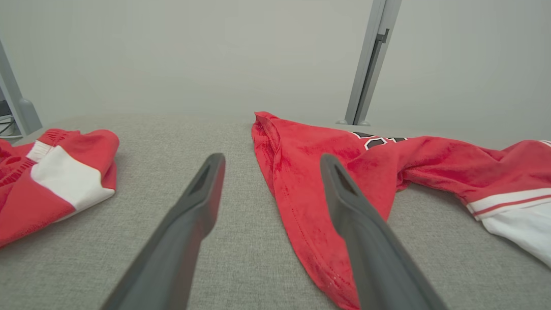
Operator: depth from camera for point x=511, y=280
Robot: ~20.1 cm
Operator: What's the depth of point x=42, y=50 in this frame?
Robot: ~65.6 cm
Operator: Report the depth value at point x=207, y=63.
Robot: ~66.8 cm
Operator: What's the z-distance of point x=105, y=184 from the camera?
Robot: ~24.9 cm
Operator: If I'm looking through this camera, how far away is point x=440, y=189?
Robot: ~26.8 cm
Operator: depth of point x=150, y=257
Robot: ~6.3 cm
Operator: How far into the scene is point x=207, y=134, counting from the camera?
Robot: ~37.3 cm
